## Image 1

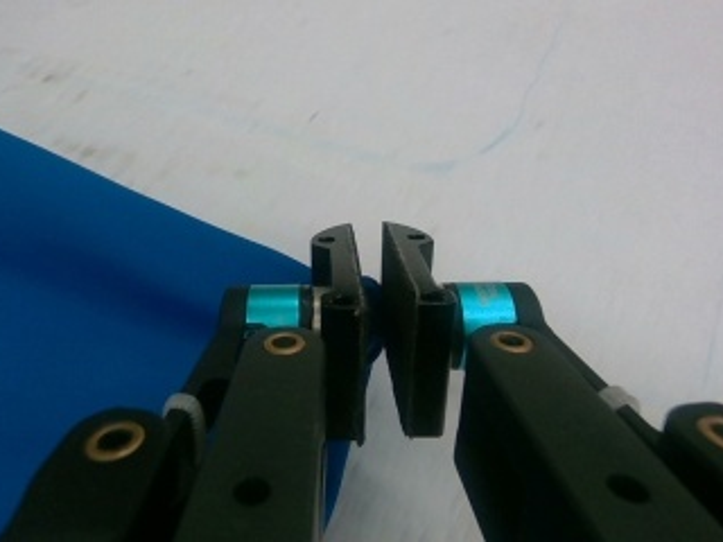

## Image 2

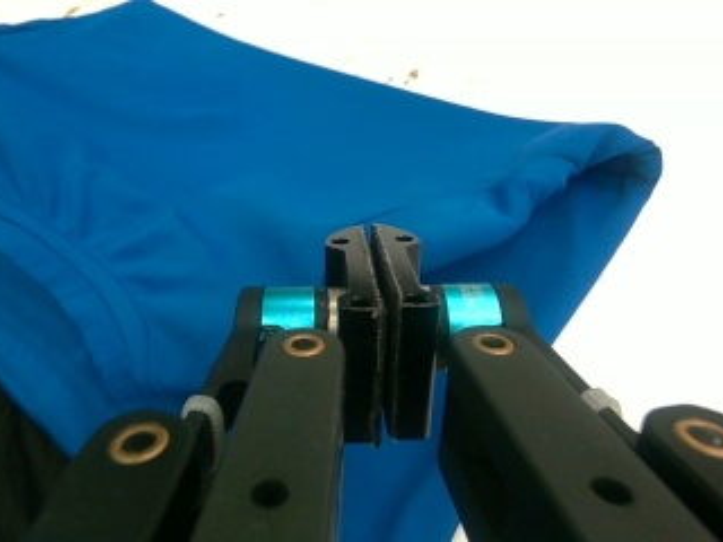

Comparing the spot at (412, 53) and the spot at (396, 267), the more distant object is the spot at (412, 53).
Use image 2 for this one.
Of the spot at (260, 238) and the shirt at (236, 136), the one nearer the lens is the spot at (260, 238).
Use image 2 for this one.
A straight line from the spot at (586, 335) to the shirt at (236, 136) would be 19.6 cm long.
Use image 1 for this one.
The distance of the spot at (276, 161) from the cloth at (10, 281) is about 10.8 cm.
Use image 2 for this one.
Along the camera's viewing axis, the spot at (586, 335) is 17.9 cm out.
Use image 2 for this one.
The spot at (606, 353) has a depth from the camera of 17.5 cm.
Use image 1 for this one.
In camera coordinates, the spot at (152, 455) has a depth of 5.2 cm.
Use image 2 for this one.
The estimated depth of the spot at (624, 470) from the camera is 5.4 cm.
